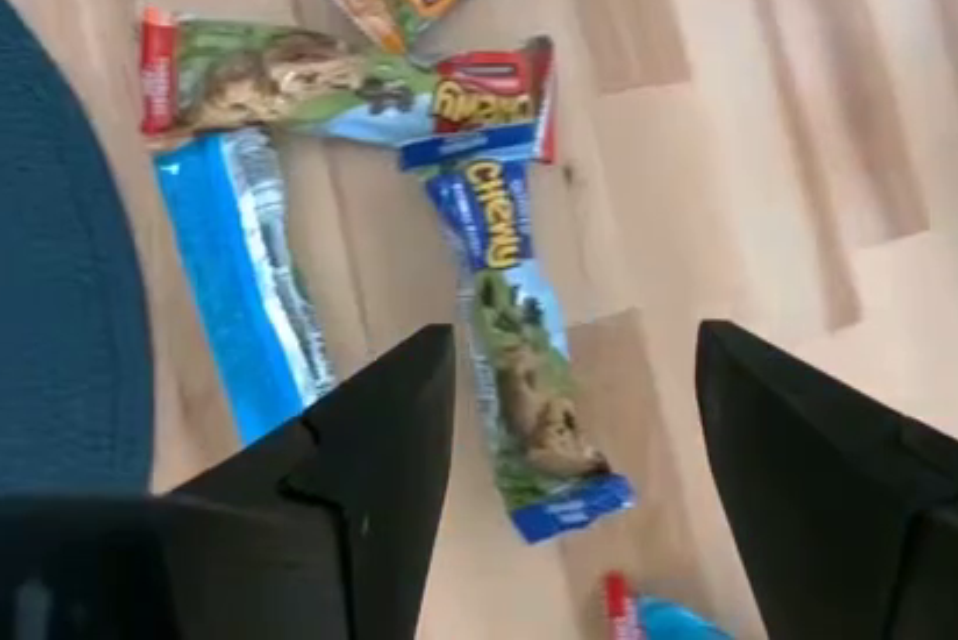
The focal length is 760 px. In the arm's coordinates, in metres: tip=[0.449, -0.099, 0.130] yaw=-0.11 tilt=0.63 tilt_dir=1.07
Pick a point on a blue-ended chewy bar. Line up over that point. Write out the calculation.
Blue-ended chewy bar: at (528, 361)
Going straight down, the gripper lands at: (433, 381)
Gap right in the image ~ 0.026 m
Gap up in the image ~ 0.005 m
Image right, in the arm's axes = (cos(yaw), sin(yaw)) = (cos(-0.11), sin(-0.11)) = (0.994, -0.110)
Image up, in the arm's axes = (-sin(yaw), cos(yaw)) = (0.110, 0.994)
Move = gap right * image right + gap up * image up = 0.026 * (0.994, -0.110) + 0.005 * (0.110, 0.994) = (0.026, 0.002) m
Target = tip + move = (0.449, -0.099) + (0.026, 0.002) = (0.475, -0.097) m
Distance to move = sqrt(0.026**2 + 0.002**2) = 0.026 m
Lined up to begin with (within 0.02 m)? 0.026 >= 0.02, so no
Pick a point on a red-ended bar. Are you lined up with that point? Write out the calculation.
Red-ended bar: at (287, 70)
Going straight down, the gripper lands at: (433, 381)
Gap right in the image ~ -0.048 m
Gap up in the image ~ 0.085 m
Image right, in the arm's axes = (cos(yaw), sin(yaw)) = (cos(-0.11), sin(-0.11)) = (0.994, -0.110)
Image up, in the arm's axes = (-sin(yaw), cos(yaw)) = (0.110, 0.994)
Move = gap right * image right + gap up * image up = -0.048 * (0.994, -0.110) + 0.085 * (0.110, 0.994) = (-0.038, 0.090) m
Target = tip + move = (0.449, -0.099) + (-0.038, 0.090) = (0.411, -0.009) m
Distance to move = sqrt((-0.038)**2 + 0.090**2) = 0.098 m
Lined up (within 0.02 m)? 0.098 >= 0.02, so no
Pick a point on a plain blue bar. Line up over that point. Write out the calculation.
Plain blue bar: at (247, 278)
Going straight down, the gripper lands at: (433, 381)
Gap right in the image ~ -0.054 m
Gap up in the image ~ 0.026 m
Image right, in the arm's axes = (cos(yaw), sin(yaw)) = (cos(-0.11), sin(-0.11)) = (0.994, -0.110)
Image up, in the arm's axes = (-sin(yaw), cos(yaw)) = (0.110, 0.994)
Move = gap right * image right + gap up * image up = -0.054 * (0.994, -0.110) + 0.026 * (0.110, 0.994) = (-0.051, 0.032) m
Target = tip + move = (0.449, -0.099) + (-0.051, 0.032) = (0.398, -0.067) m
Distance to move = sqrt((-0.051)**2 + 0.032**2) = 0.060 m
Lined up to begin with (within 0.02 m)? 0.060 >= 0.02, so no
